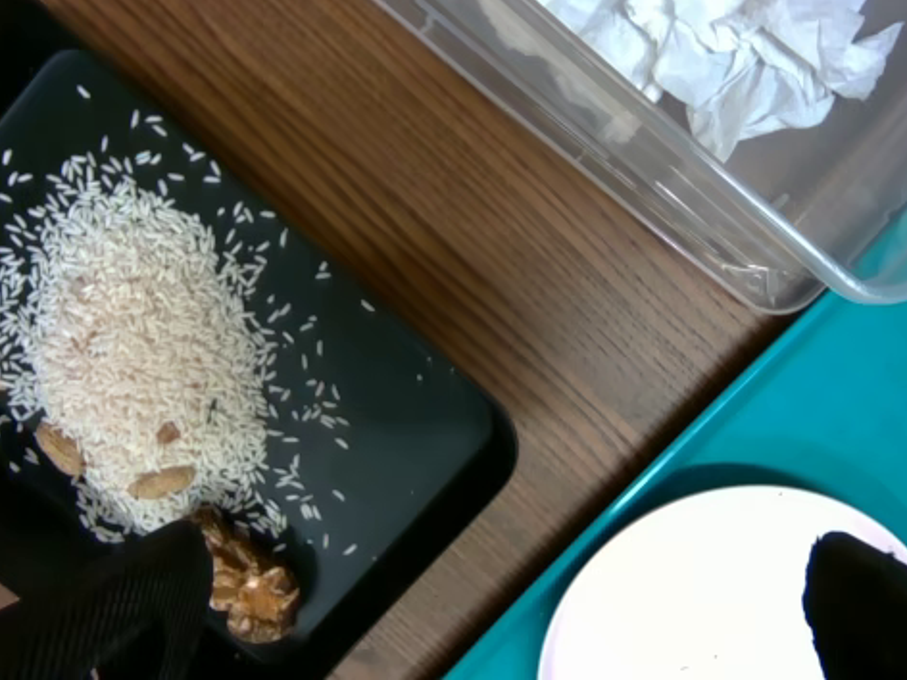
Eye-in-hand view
Input: Operator question: how far should I jog the arm left/right and up/down to center on the smaller plate at column 683, row 604? Spell it out.
Output: eight centimetres to the right, then seventeen centimetres down
Input: Say the move that gets the fingers lined up with the white tissue at column 750, row 52. Spell it out.
Output: nine centimetres to the right, then seven centimetres up
Input: How far forward is the white tissue at column 750, row 52, measured from the fingertips along where the gripper points? Spell it out.
Output: eighteen centimetres
